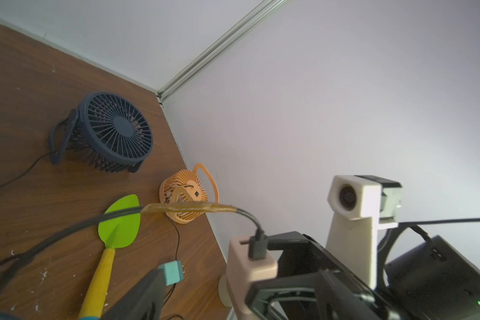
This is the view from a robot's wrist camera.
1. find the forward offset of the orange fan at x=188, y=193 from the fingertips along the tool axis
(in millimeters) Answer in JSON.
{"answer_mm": 304}
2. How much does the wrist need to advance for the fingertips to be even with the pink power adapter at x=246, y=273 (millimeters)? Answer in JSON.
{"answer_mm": 26}
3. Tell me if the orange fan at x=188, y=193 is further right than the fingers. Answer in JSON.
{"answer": false}
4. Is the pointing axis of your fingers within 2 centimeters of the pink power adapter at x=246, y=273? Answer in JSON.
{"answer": false}
